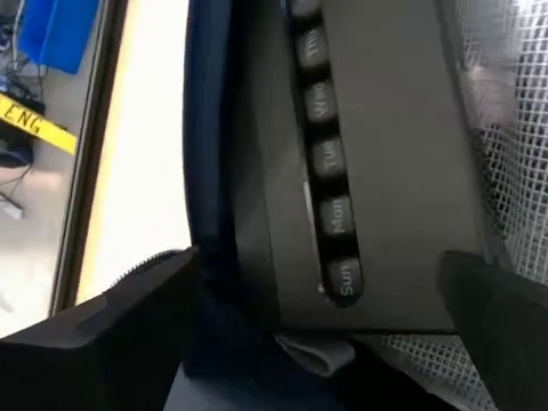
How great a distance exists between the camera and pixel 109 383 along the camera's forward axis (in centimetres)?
6.6

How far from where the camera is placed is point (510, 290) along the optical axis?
0.077m

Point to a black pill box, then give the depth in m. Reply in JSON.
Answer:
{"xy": [373, 171], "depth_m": 0.122}

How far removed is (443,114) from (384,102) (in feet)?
0.065

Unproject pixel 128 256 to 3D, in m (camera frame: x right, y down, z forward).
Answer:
(-0.149, 0.052, 0.381)

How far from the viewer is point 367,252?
12.2 cm

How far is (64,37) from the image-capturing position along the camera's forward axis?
7.516ft

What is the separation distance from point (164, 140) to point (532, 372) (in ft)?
1.122

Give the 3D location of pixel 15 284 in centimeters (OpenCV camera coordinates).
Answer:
(-156.3, 48.1, 225.3)

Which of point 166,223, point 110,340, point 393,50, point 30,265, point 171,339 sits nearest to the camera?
point 110,340

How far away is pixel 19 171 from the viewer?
7.879ft

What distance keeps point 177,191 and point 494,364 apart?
0.298 metres

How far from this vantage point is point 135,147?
0.391m

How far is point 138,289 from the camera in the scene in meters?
0.079

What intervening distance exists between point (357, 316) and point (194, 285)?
0.055m

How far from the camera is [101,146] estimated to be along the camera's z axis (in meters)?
0.428

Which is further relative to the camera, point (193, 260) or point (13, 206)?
point (13, 206)
